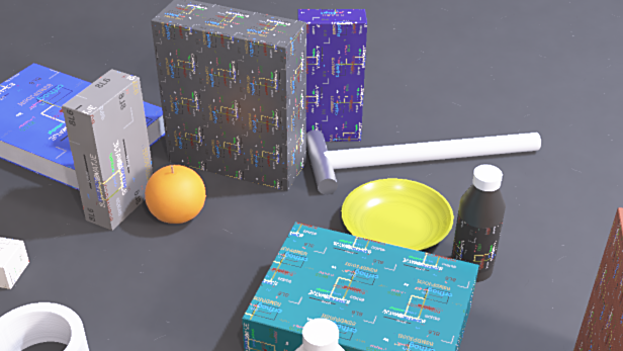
- Give me the depth of the point at [189, 27]. Answer in m.
- 1.026 m
- Give me the depth of the bottle at [479, 222]. Answer in m.
- 0.938 m
- Give me the depth of the box at [109, 147]. Answer in m.
- 1.005 m
- Give me the depth of the hammer at [407, 154]. Answer in m.
- 1.158 m
- Give me the depth of the point at [377, 57]. Answer in m.
- 1.399 m
- Give me the depth of the point at [12, 64]. Answer in m.
- 1.370 m
- How much further from the lens than the point at [294, 238] is the point at [500, 150]? Answer in m.
- 0.216 m
